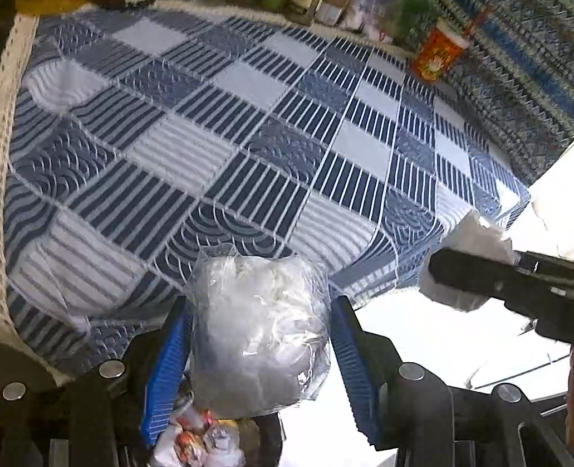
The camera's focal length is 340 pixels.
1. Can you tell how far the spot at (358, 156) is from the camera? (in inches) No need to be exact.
Approx. 15 inches.
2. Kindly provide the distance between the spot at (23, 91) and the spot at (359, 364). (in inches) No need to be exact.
Approx. 14 inches.
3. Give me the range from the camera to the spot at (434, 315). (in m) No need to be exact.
Approx. 1.46 meters.
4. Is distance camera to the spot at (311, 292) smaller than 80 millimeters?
No.
